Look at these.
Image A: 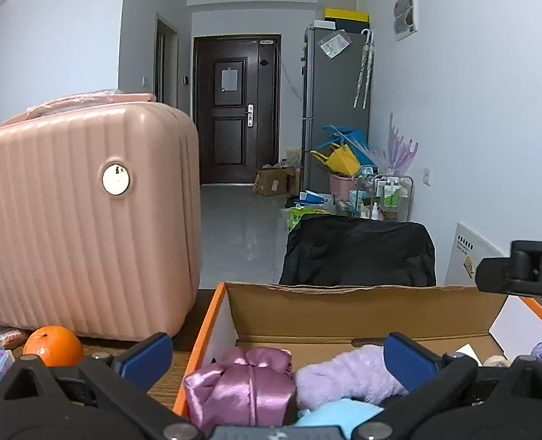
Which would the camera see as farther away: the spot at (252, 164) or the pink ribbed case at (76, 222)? The spot at (252, 164) is more distant.
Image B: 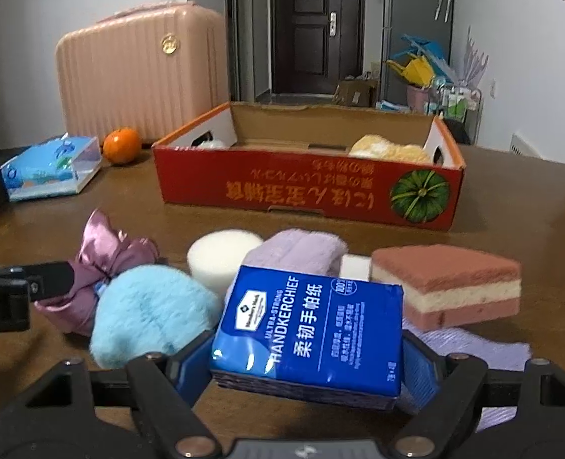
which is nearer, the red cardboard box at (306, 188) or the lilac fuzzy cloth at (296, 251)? The closer one is the lilac fuzzy cloth.
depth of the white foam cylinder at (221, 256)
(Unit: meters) Approximately 0.27 m.
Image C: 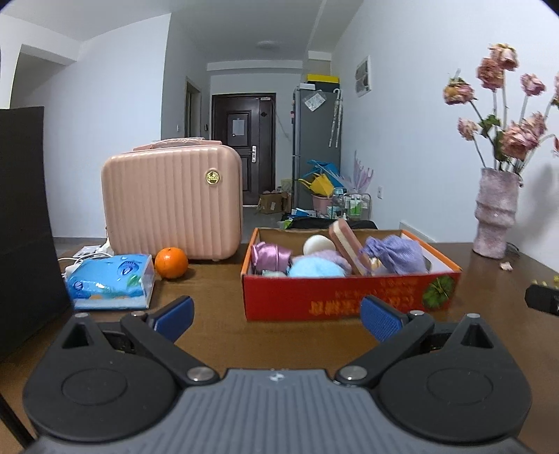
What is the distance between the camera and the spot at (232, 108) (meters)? Somewhere near 4.33 m.
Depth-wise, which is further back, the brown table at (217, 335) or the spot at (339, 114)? The spot at (339, 114) is further.
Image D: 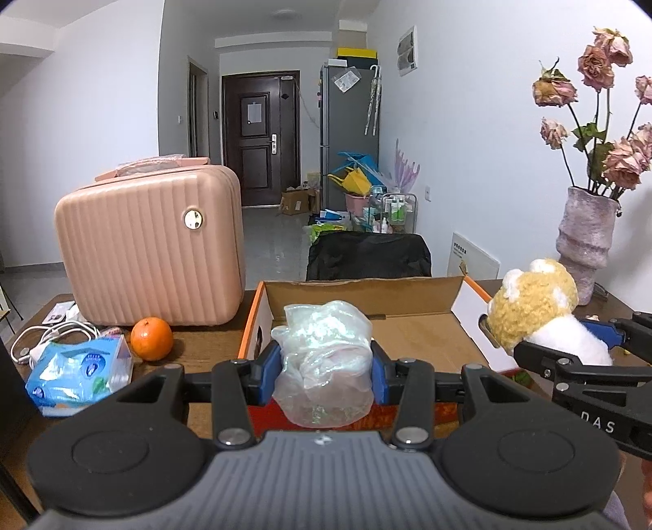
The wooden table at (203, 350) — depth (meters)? It's 0.40 m away.
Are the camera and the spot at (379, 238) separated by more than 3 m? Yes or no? No.
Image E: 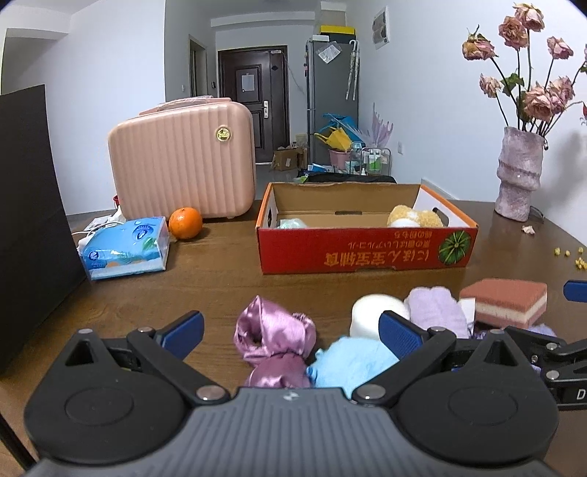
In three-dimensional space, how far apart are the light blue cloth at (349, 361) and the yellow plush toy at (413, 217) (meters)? Looks like 0.30 m.
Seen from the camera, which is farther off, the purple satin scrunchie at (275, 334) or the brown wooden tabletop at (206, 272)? The brown wooden tabletop sits farther back.
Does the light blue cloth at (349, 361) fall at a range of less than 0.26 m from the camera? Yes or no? Yes.
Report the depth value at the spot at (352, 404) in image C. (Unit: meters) I'd estimate 0.05 m.
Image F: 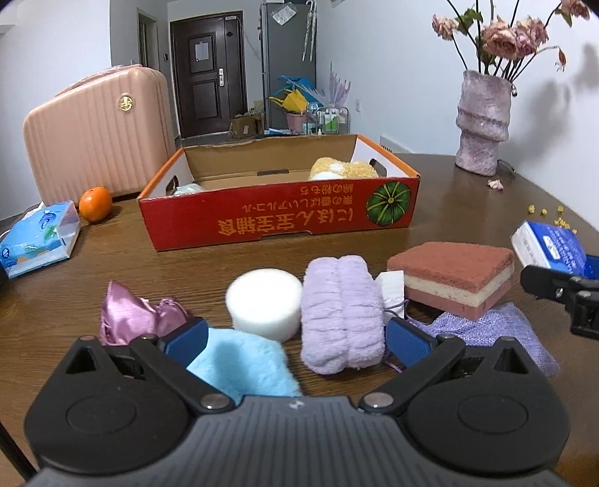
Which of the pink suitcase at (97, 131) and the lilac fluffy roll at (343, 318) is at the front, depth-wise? That would be the lilac fluffy roll.
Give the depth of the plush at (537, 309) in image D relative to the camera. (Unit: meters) About 0.16 m from the camera.
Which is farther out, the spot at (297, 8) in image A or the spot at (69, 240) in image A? That would be the spot at (297, 8) in image A.
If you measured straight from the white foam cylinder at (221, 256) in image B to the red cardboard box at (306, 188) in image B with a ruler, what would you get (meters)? roughly 0.13 m
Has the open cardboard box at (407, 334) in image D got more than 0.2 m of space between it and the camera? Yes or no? Yes.
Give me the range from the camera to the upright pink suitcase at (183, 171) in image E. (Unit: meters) Looks like 0.49 m.
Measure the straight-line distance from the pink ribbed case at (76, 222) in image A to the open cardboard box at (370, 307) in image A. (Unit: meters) The distance is about 0.29 m.
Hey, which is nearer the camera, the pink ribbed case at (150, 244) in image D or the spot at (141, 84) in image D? The pink ribbed case at (150, 244) in image D is nearer the lens.
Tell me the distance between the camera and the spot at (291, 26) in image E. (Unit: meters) Close to 3.48 m.
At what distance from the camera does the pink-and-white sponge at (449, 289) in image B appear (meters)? Close to 0.19 m.
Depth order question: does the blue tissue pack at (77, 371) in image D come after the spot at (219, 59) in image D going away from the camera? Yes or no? No.
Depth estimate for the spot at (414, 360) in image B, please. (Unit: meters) I'd estimate 0.11 m.
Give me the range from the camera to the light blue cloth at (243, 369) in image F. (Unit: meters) It's roughly 0.15 m from the lens.
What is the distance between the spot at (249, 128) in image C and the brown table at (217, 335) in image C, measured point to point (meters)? It's about 4.65 m.
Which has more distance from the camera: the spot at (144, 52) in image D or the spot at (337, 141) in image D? The spot at (337, 141) in image D, by depth.
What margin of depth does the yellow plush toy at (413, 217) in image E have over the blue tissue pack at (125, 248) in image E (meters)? Depth difference is 0.06 m.
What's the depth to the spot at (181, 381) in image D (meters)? The camera is 0.09 m from the spot at (181, 381) in image D.
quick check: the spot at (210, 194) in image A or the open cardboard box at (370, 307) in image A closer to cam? The open cardboard box at (370, 307) in image A is nearer the lens.
